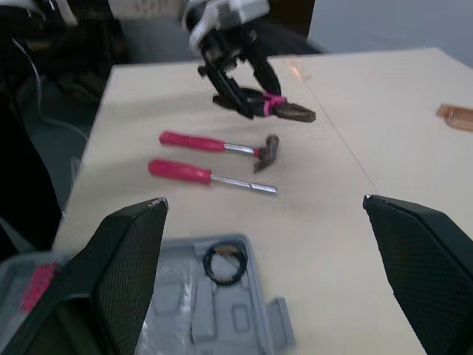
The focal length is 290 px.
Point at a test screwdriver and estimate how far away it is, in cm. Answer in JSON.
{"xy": [170, 169], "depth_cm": 38.8}
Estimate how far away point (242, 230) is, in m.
0.354
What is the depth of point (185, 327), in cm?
26.2
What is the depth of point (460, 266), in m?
0.060
